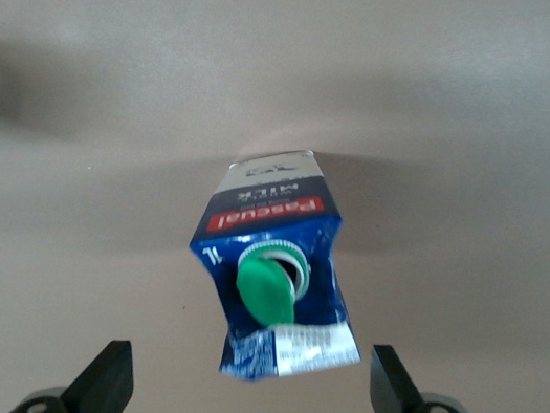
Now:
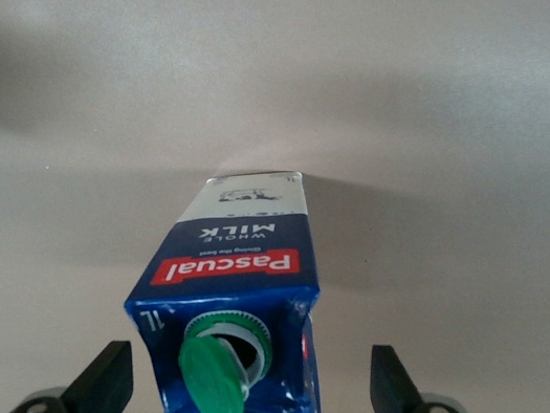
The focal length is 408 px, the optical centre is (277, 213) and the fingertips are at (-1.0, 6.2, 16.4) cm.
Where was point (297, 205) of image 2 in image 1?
[313, 171]
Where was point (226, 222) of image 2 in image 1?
[257, 187]
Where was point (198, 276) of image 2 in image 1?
[243, 222]
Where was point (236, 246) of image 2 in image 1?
[269, 200]
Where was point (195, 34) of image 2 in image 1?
[209, 37]
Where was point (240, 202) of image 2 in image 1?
[265, 174]
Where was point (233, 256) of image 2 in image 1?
[268, 206]
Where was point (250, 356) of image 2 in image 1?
[293, 271]
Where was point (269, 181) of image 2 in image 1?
[286, 158]
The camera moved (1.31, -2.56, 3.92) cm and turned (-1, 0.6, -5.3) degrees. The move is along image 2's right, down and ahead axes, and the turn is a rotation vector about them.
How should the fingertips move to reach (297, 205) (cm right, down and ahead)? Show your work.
Same point in image 1: (313, 171)
Lens distortion: small
Corrected for the turn = (313, 171) rotated by (1, -0.6, 5.3) degrees = (313, 167)
Shift in y = 167 - 205 = -38 px
Pixels from centre = 167 - 213 = -46 px
Depth = (focal length · move down - pixels from centre · move ahead) / shift = (408 · (-2.56) - (-46) · 3.92) / (-38) = (-1044.48 - (-180.32)) / (-38) = -864.16 / (-38) = 22.7 cm
Right of the camera = (x - centre x) · depth / focal length = (297 - 277) · 22.7 / 408 = 1.1 cm
Down from the camera = (y - centre y) · depth / focal length = (205 - 213) · 22.7 / 408 = -0.4 cm
Offset = (right, down, depth) - fingertips = (1.1, -0.4, 22.7) - (-1.0, 6.2, 16.4) = (2.1, -6.6, 6.3) cm
Between the fingers? no
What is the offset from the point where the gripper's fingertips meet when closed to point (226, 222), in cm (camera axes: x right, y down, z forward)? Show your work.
Same point in image 1: (257, 187)
Lens distortion: small
Corrected for the turn = (257, 187) rotated by (1, -0.6, 5.3) degrees = (256, 178)
Shift in y = 178 - 222 = -44 px
Pixels from centre = 178 - 213 = -35 px
Depth = (focal length · move down - pixels from centre · move ahead) / shift = (408 · (-2.56) - (-35) · 3.92) / (-44) = (-1044.48 - (-137.2)) / (-44) = -907.28 / (-44) = 20.6 cm
Right of the camera = (x - centre x) · depth / focal length = (226 - 277) · 20.6 / 408 = -2.6 cm
Down from the camera = (y - centre y) · depth / focal length = (222 - 213) · 20.6 / 408 = 0.5 cm
Offset = (right, down, depth) - fingertips = (-2.6, 0.5, 20.6) - (-1.0, 6.2, 16.4) = (-1.6, -5.7, 4.2) cm
Between the fingers? no
